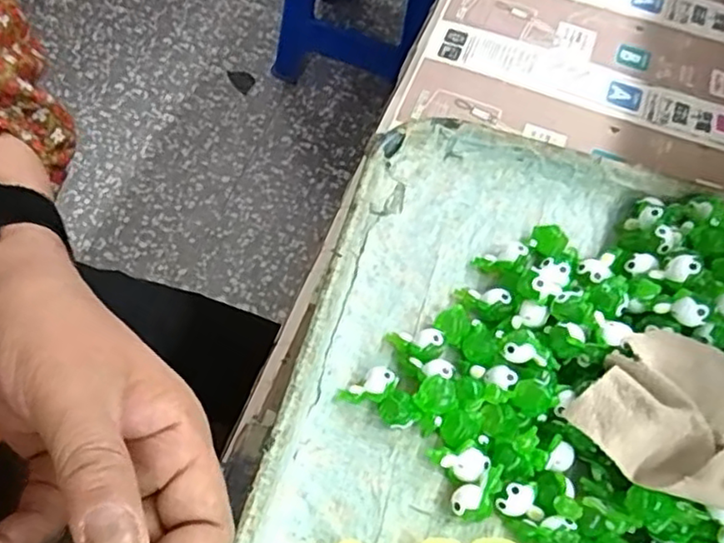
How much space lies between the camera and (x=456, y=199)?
0.368 meters

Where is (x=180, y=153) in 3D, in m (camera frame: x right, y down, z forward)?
(-0.380, -0.240, 1.338)

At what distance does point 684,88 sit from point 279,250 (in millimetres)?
865

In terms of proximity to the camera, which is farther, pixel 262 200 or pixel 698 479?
pixel 262 200

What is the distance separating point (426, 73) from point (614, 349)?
216mm

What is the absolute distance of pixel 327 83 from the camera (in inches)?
59.72

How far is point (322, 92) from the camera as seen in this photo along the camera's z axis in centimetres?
150.3

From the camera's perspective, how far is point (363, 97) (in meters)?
1.514

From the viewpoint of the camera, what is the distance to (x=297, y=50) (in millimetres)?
1496

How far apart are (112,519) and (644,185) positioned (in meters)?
0.312

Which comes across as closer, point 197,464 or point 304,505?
point 197,464

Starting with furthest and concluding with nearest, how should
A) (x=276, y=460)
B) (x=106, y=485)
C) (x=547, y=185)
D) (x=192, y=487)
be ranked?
(x=547, y=185)
(x=276, y=460)
(x=192, y=487)
(x=106, y=485)

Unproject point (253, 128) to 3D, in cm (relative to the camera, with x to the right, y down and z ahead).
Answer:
(-24.0, -30.0, 141.1)

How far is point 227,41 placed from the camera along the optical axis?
1.564 m

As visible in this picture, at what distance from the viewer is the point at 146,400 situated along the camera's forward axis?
0.217 metres

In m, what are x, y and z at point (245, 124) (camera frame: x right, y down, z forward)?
(-0.258, -0.310, 1.414)

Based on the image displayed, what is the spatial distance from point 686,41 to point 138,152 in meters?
1.081

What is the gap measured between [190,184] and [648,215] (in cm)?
106.9

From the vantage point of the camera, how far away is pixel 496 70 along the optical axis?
439 millimetres

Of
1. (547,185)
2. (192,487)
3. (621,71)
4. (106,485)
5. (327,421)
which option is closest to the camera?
(106,485)

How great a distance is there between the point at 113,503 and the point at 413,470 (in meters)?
0.137

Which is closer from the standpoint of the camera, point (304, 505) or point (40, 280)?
point (40, 280)

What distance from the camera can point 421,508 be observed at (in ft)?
0.896
